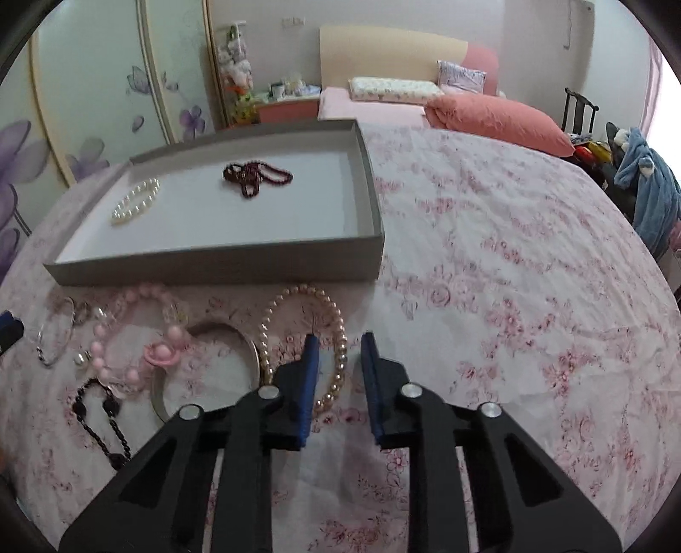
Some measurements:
The depth gap between the spot at pixel (307,278) and the farther spot at pixel (267,79) is 148.9cm.
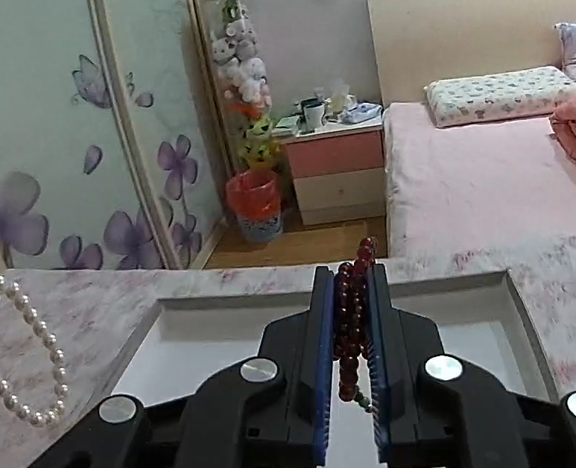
The depth gap between the spot at pixel (139,288) and the farther spot at pixel (188,138) is 155.8cm.
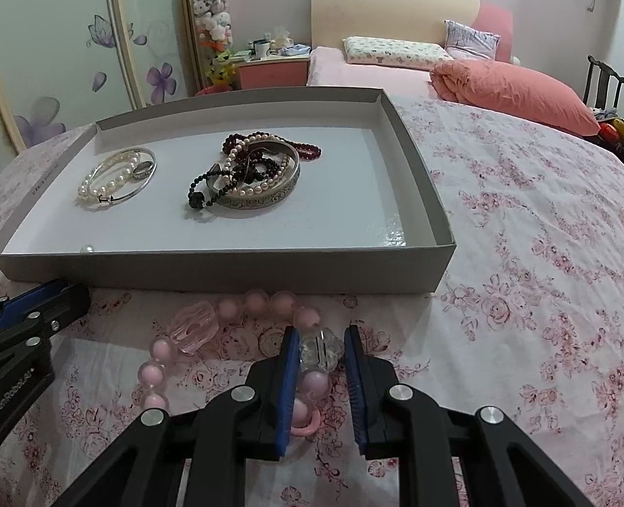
The depth gap between the spot at pixel (118,402) and the farther spot at pixel (221,78) is 164.8cm.
